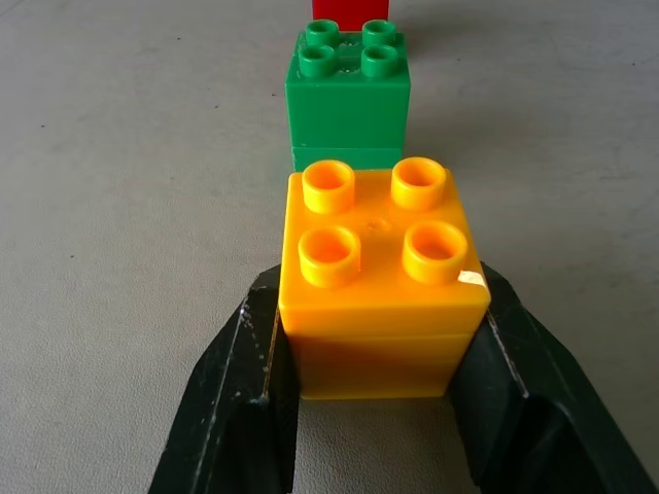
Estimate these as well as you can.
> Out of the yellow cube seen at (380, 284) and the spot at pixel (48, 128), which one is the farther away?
the spot at pixel (48, 128)
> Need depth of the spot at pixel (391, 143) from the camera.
approximately 11.4 cm
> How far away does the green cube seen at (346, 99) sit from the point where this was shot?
approximately 10.4 cm
